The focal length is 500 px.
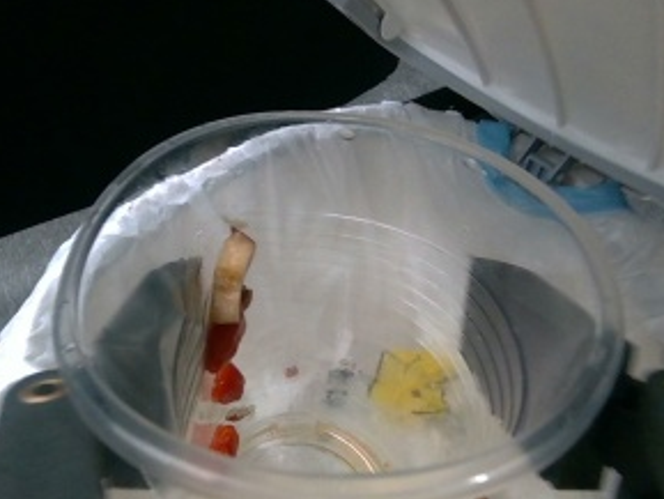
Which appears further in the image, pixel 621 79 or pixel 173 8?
pixel 173 8

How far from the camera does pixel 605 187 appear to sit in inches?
7.33

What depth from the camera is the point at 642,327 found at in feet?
0.572

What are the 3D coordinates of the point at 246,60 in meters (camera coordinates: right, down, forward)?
(-0.192, -0.423, 1.115)

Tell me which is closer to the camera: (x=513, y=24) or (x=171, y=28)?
(x=513, y=24)

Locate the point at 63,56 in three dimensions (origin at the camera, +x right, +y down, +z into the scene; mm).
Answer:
(-527, -379, 942)

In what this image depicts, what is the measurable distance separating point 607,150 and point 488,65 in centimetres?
5.0

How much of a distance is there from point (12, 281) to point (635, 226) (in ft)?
4.785

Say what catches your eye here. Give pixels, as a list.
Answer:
- pale slice (230, 281)
- yellow scrap (414, 382)
- clear plastic cup (334, 318)

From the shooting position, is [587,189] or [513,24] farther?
[587,189]

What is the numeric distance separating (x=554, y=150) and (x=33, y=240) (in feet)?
4.866

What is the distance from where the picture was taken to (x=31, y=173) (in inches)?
42.88

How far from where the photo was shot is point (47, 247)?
133.5 cm

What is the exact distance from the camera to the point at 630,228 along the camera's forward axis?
179 mm

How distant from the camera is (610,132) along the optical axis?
16.5 cm

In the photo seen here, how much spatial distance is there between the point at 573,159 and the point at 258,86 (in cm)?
107.3

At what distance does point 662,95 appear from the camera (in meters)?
0.134

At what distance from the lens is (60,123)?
3.392 feet
